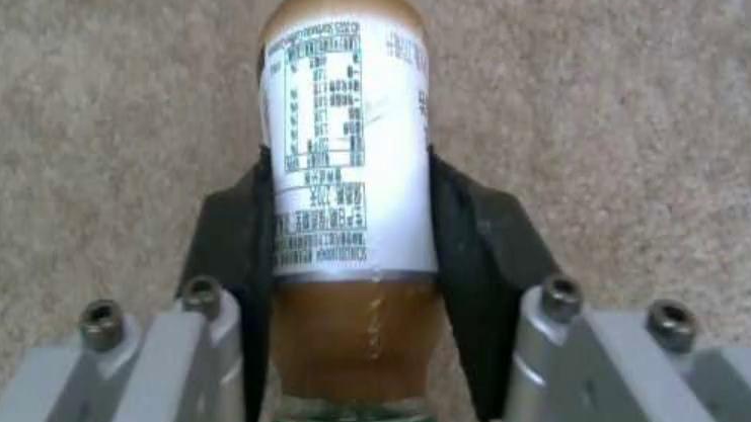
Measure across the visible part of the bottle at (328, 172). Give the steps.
True span ≈ 3.7 cm
Endpoints: (274, 175), (428, 169)
Span in pixels = sqrt((428 - 274)^2 + (175 - 169)^2) = 154 px
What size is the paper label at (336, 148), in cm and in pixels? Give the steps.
True span ≈ 3.8 cm
Endpoints: (272, 151), (427, 144)
Span in pixels = sqrt((427 - 272)^2 + (151 - 144)^2) = 155 px
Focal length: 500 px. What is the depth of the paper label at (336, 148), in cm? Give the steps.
Distance from the camera = focal length * true span / span in pixels = 500 * 3.8 / 155 = 12.3 cm
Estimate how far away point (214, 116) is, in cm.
17.1
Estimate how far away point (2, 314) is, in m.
0.151
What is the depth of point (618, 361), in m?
0.066
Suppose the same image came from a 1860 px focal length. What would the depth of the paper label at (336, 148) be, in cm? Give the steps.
Distance from the camera = focal length * true span / span in pixels = 1860 * 3.8 / 155 = 45.6 cm
